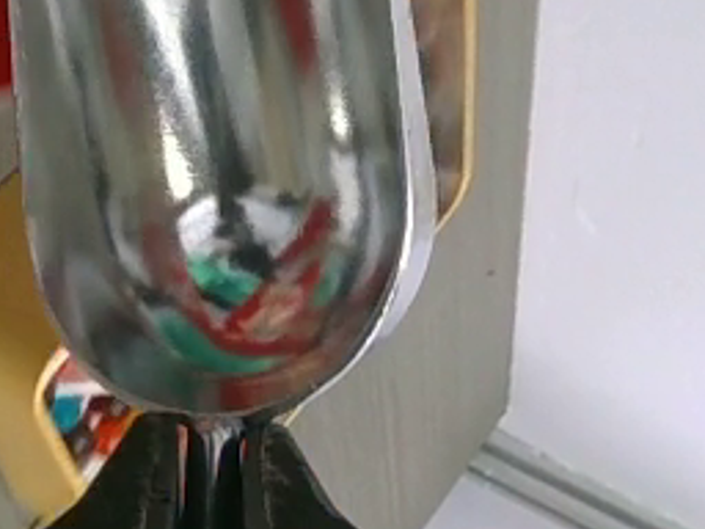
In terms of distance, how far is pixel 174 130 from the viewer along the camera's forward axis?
127mm

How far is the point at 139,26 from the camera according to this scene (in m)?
0.125

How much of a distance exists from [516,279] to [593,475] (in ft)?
0.621

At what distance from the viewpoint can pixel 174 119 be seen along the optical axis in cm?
12.6

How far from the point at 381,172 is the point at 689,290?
1.683 feet

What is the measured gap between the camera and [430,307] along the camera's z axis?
569mm

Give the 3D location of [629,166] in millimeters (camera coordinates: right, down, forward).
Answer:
(140, -50, 574)

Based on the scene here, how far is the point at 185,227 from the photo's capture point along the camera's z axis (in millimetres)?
128

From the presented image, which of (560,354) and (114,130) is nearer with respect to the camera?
(114,130)

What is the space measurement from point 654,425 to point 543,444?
0.347 feet

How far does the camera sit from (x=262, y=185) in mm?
127

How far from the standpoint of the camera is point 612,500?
2.533 feet

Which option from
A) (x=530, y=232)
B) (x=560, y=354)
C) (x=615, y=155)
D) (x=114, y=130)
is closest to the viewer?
(x=114, y=130)

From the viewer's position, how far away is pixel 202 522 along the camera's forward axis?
115mm

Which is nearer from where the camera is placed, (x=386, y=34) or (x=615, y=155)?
(x=386, y=34)

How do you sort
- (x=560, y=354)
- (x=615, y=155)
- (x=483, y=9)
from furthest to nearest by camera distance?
(x=560, y=354)
(x=615, y=155)
(x=483, y=9)

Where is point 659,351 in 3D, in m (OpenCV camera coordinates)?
(0.179, 0.052, 0.656)

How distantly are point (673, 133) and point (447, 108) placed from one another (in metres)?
0.207

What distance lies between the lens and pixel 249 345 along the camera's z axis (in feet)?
0.420

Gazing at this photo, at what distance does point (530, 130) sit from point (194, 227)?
0.484 m

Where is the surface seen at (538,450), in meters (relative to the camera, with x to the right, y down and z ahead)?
(0.133, 0.136, 0.799)

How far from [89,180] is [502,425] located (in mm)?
704

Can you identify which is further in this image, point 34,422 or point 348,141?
point 34,422
